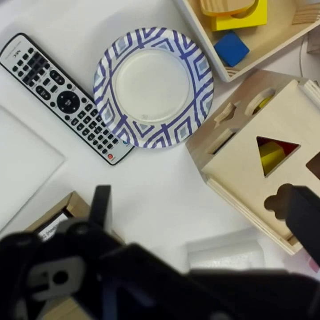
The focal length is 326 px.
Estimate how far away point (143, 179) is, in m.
0.474
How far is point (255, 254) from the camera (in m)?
0.491
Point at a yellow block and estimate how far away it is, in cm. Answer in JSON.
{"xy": [257, 20], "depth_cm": 38.6}
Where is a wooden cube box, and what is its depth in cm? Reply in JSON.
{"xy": [237, 171], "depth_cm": 33.4}
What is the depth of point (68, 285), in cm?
11.5
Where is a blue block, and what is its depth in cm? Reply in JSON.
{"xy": [231, 47], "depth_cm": 40.1}
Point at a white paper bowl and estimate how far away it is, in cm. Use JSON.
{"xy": [153, 84], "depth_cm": 42.7}
